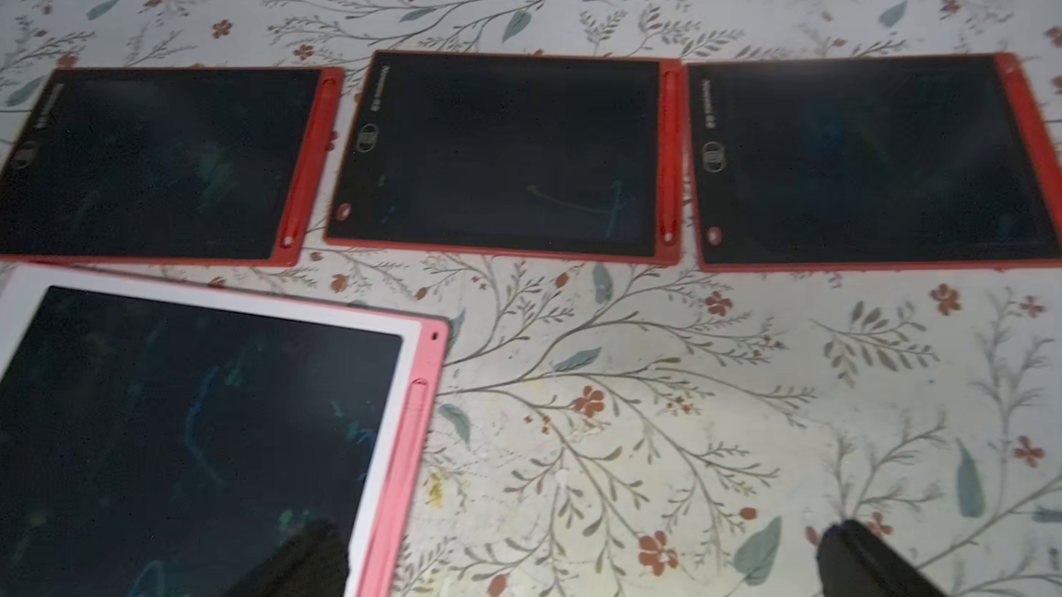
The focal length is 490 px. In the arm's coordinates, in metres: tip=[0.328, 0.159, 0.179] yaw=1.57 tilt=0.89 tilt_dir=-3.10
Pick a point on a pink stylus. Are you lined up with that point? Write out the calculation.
Pink stylus: at (396, 507)
Going straight down, the gripper lands at: (606, 524)
Offset right in the image ≈ -0.107 m
Offset up in the image ≈ 0.006 m
Image right, in the arm's axes = (cos(yaw), sin(yaw)) = (cos(1.57), sin(1.57)) = (0.001, 1.000)
Image up, in the arm's axes = (-sin(yaw), cos(yaw)) = (-1.000, 0.001)
Move = offset right × image right + offset up × image up = -0.107 × (0.001, 1.000) + 0.006 × (-1.000, 0.001) = (-0.006, -0.107) m
Target = tip + move = (0.328, 0.159) + (-0.006, -0.107) = (0.322, 0.052) m
Length of the move = √((-0.006)² + (-0.107)²) = 0.107 m
Lined up (within 0.02 m)? 0.107 ≥ 0.02, so no
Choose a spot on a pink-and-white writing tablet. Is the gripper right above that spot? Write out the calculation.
Pink-and-white writing tablet: at (162, 430)
Going straight down, the gripper lands at: (606, 524)
Offset right in the image ≈ -0.239 m
Offset up in the image ≈ 0.039 m
Image right, in the arm's axes = (cos(yaw), sin(yaw)) = (cos(1.57), sin(1.57)) = (0.001, 1.000)
Image up, in the arm's axes = (-sin(yaw), cos(yaw)) = (-1.000, 0.001)
Move = offset right × image right + offset up × image up = -0.239 × (0.001, 1.000) + 0.039 × (-1.000, 0.001) = (-0.039, -0.239) m
Target = tip + move = (0.328, 0.159) + (-0.039, -0.239) = (0.289, -0.080) m
Length of the move = √((-0.039)² + (-0.239)²) = 0.242 m
Lined up (within 0.02 m)? 0.242 ≥ 0.02, so no
